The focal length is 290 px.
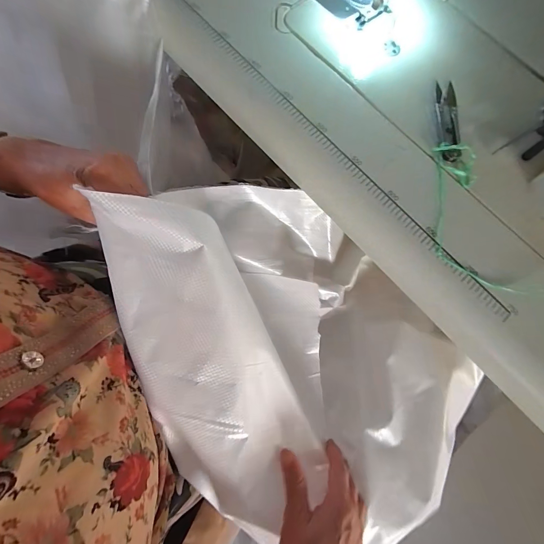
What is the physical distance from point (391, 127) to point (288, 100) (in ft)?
0.359

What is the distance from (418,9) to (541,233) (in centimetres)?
28.8

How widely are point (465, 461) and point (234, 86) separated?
1.984ft

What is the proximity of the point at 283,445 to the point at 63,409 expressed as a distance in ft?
0.628

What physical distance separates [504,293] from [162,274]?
30.4 centimetres

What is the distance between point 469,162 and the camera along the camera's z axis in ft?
0.926

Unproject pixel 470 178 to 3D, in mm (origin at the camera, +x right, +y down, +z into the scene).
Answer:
(197, -93, 283)

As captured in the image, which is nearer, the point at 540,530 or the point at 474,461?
the point at 540,530

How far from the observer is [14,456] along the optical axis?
146mm

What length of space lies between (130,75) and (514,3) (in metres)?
0.469

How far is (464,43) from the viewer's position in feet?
1.075

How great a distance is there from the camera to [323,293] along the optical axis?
0.358m

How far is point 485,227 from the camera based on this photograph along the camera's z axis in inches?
11.02

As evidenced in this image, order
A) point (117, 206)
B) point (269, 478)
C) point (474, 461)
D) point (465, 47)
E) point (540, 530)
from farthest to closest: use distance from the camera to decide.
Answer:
point (474, 461) → point (540, 530) → point (465, 47) → point (269, 478) → point (117, 206)

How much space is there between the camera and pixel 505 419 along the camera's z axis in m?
0.438

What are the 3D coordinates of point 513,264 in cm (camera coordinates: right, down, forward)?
(22.8, -0.7, 27.0)

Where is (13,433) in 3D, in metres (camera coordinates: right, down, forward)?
(-0.143, 0.090, 0.159)

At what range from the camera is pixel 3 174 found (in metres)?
0.236

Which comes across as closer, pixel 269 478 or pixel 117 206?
pixel 117 206

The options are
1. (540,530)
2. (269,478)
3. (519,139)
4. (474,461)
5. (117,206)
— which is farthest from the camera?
(474,461)

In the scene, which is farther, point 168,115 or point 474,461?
point 168,115

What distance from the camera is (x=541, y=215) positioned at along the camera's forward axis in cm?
28.2

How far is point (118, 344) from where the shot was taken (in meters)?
0.235
